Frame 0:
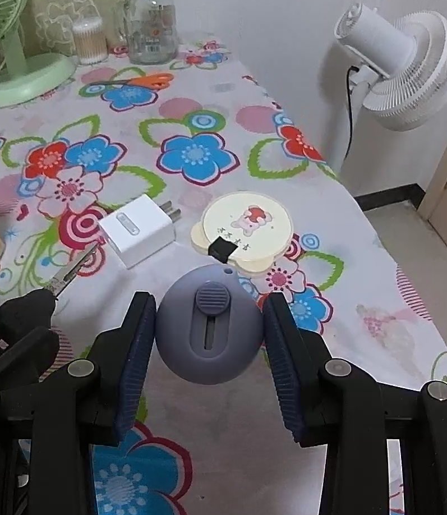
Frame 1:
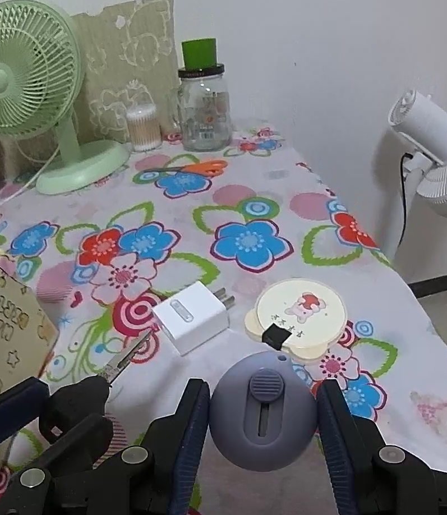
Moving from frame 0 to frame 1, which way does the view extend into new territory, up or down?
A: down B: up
B
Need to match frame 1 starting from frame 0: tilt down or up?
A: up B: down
A
